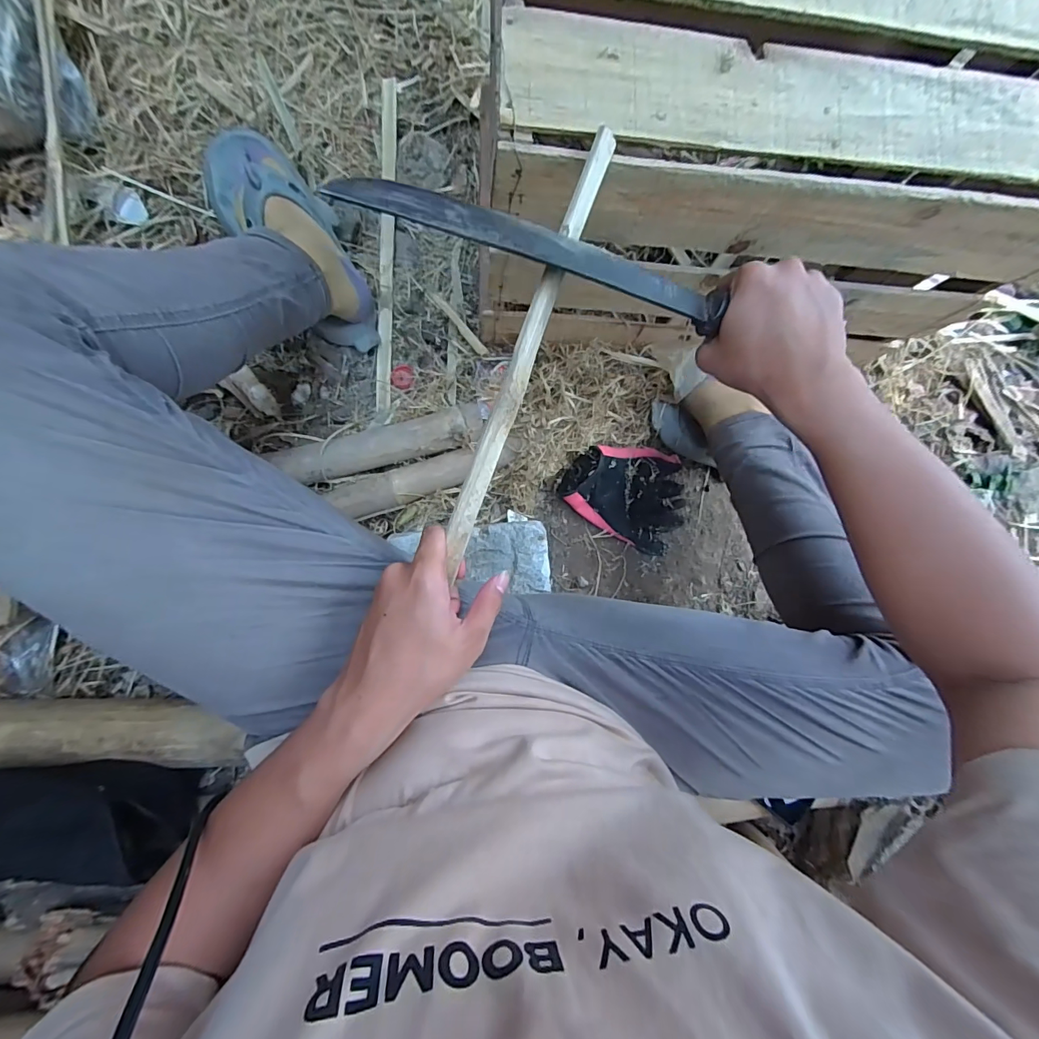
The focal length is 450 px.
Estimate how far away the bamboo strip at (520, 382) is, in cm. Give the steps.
Edge pixels: (609, 128), (446, 569)
Real size ≈ 34.8 cm
Size in the image = sqrt((609 - 446)^2 + (569 - 128)^2) = 470 px
Depth = focal length * real size / size in the image = 450 * 34.8 / 470 = 33.3 cm
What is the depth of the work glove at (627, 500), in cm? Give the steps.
Edge pixels: (555, 491), (683, 491)
Real size ≈ 18.5 cm
Size in the image = 683 - 555 = 128 px
Depth = focal length * real size / size in the image = 450 * 18.5 / 128 = 65.0 cm
